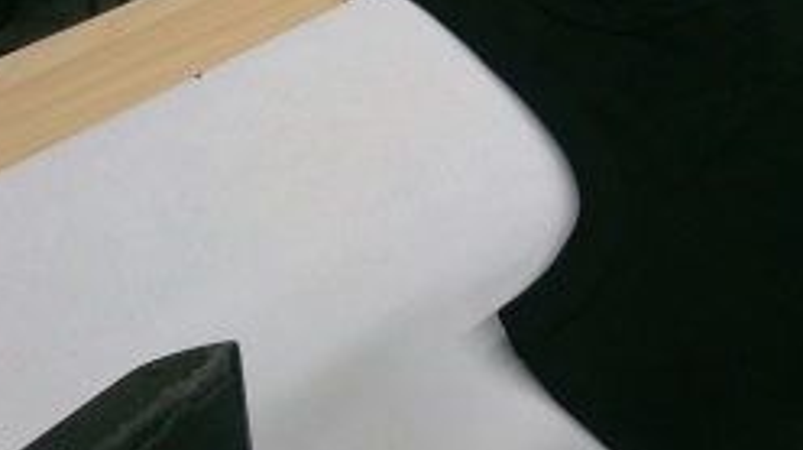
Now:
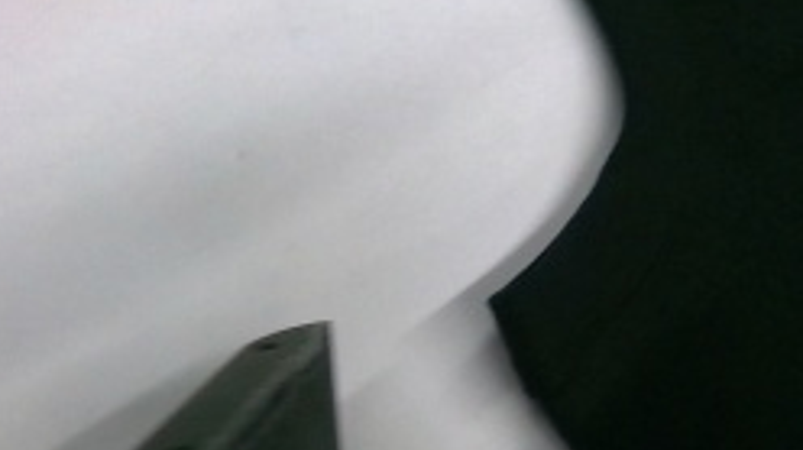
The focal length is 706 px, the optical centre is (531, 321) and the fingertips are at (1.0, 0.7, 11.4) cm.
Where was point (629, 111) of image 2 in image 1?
[583, 202]
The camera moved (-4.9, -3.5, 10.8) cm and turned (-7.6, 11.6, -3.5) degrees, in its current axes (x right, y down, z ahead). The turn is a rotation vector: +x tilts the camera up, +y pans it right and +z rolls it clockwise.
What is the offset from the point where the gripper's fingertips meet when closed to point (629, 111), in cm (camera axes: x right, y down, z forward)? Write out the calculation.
Same point in image 1: (583, 202)
Lens distortion: small
Without the rotation = (583, 202) rotated by (7.6, -11.6, 3.5) degrees = (449, 101)
Shift in x = 449 - 629 = -180 px
Pixels from centre = 449 - 531 = -82 px
Depth = (focal length * move right - pixels from centre * move ahead) / shift = (706 * (-4.9) - (-82) * 10.8) / (-180) = (-3459.4 - (-885.6)) / (-180) = -2573.8 / (-180) = 14.3 cm
Right of the camera = (x - centre x) * depth / focal length = (629 - 531) * 14.3 / 706 = 2.0 cm
Down from the camera = (y - centre y) * depth / focal length = (111 - 321) * 14.3 / 706 = -4.3 cm
From the fingertips = (right, down, depth) - fingertips = (2.0, -4.3, 14.3) - (1.0, 0.7, 11.4) = (1.0, -5.0, 2.9) cm
Would closing now pinch that exact spot? no
